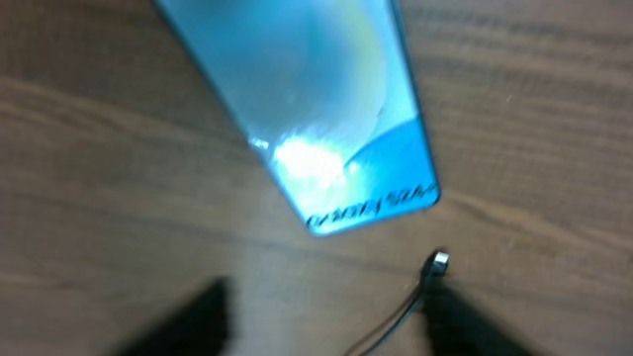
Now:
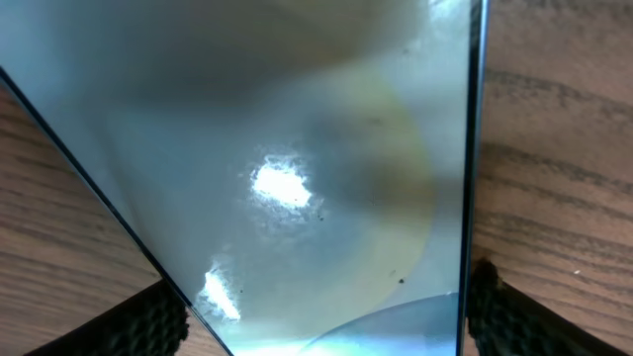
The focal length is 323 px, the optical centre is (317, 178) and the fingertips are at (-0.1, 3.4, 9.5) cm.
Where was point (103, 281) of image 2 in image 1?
[203, 150]
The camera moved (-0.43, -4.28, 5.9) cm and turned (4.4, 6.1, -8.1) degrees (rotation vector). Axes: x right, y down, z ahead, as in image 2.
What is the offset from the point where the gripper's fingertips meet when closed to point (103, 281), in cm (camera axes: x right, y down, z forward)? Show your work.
In image 1: (203, 150)
Lens distortion: small
Corrected for the turn = (203, 150) rotated by (-4.4, -6.1, 8.1) degrees = (167, 155)
Disparity in y = 155 - 281 = -126 px
Pixels from centre = 155 - 178 = -23 px
Depth = (focal length * move down - pixels from centre * move ahead) / disparity = (323 * (-4.28) - (-23) * 5.9) / (-126) = (-1382.44 - (-135.7)) / (-126) = -1246.74 / (-126) = 9.9 cm
Right of the camera = (x - centre x) * depth / focal length = (103 - 317) * 9.9 / 323 = -6.6 cm
Down from the camera = (y - centre y) * depth / focal length = (281 - 178) * 9.9 / 323 = 3.2 cm
From the fingertips = (right, down, depth) - fingertips = (-6.6, 3.2, 9.9) - (-0.1, 3.4, 9.5) = (-6.5, -0.2, 0.4) cm
Would the fingertips close on that exact spot? no
